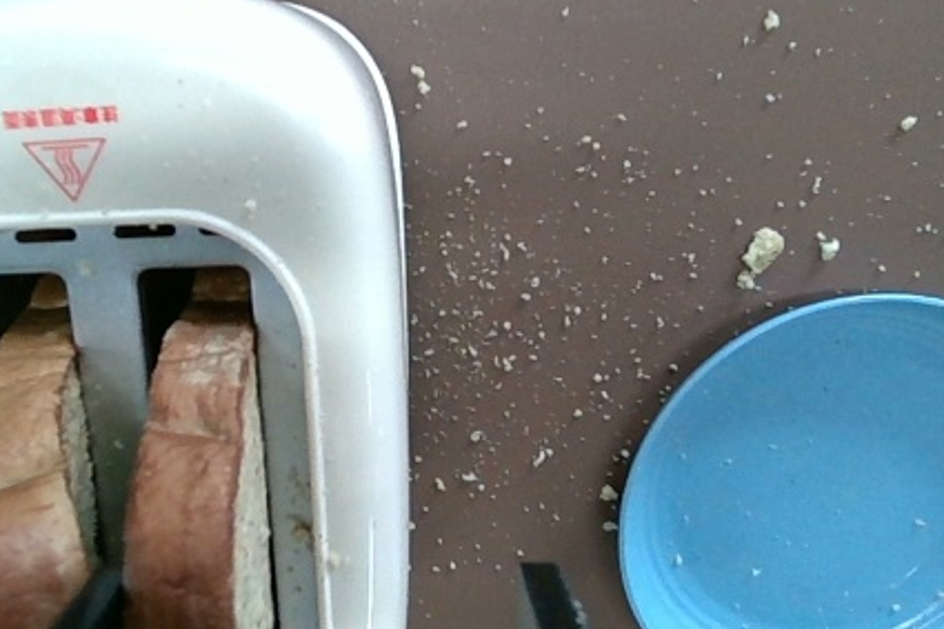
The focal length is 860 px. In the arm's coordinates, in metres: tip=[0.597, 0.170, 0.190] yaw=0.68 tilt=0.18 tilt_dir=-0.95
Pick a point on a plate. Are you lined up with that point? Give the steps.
Plate: pixel (854, 505)
Spot straight below the gripper: (337, 502)
Gap right in the picture ≈ 0.215 m
Gap up in the picture ≈ -0.099 m
Picture right, in the arm's axes = (cos(yaw), sin(yaw)) = (cos(0.68), sin(0.68)) = (0.778, 0.629)
Picture up, in the arm's axes = (-sin(yaw), cos(yaw)) = (-0.629, 0.778)
Move = gap right · picture right + gap up · picture up = 0.215 · (0.778, 0.629) + (-0.099) · (-0.629, 0.778) = (0.230, 0.058) m
Target = tip + move = (0.597, 0.170) + (0.230, 0.058) = (0.827, 0.228) m
Length of the move = √(0.230² + 0.058²) = 0.237 m
Lined up (within 0.02 m)? 0.237 ≥ 0.02, so no
